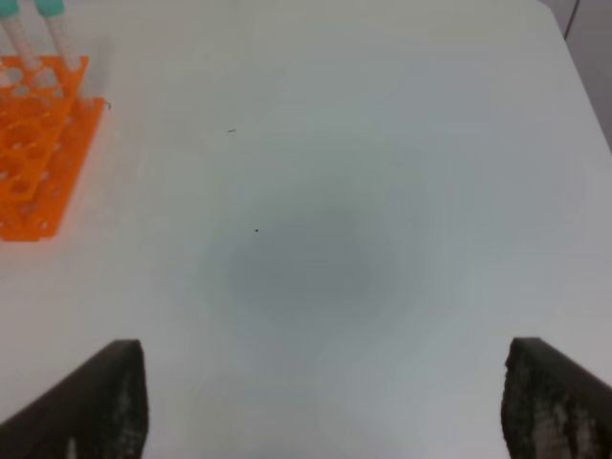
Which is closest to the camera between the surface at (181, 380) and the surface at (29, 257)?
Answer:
The surface at (181, 380).
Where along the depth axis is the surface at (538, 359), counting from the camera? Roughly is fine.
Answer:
11 centimeters.
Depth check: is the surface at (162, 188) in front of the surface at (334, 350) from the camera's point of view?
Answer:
No.
